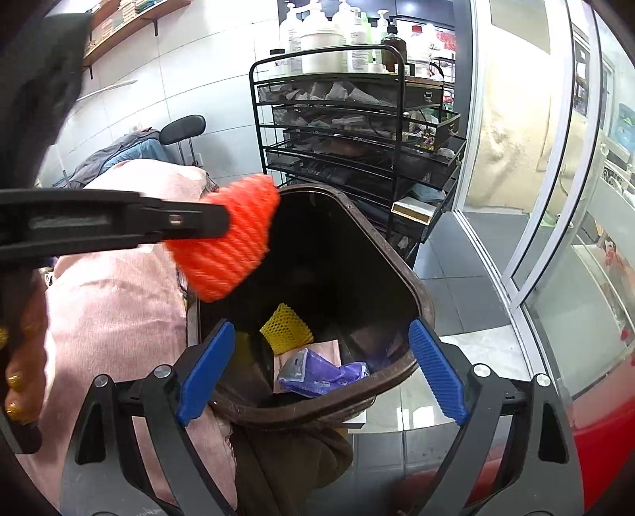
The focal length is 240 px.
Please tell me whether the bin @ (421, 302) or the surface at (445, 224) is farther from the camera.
the surface at (445, 224)
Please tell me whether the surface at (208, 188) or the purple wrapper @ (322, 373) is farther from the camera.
the surface at (208, 188)
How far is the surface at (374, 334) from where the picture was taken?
roughly 0.327m
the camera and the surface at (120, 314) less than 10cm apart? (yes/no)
no
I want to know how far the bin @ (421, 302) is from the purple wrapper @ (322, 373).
roughly 0.256m
